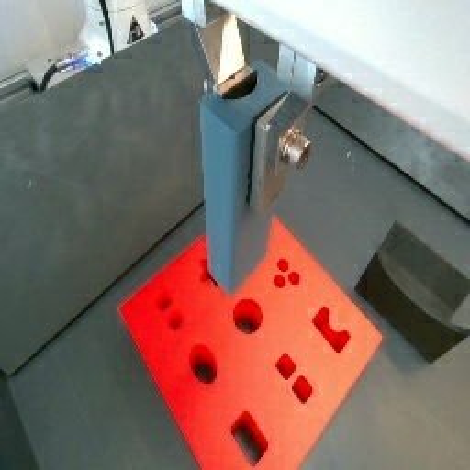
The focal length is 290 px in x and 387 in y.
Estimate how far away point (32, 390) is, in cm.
35.1
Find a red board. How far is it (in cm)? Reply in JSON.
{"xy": [256, 375], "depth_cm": 31.9}
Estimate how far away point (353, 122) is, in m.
0.597
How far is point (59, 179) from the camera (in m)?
0.326
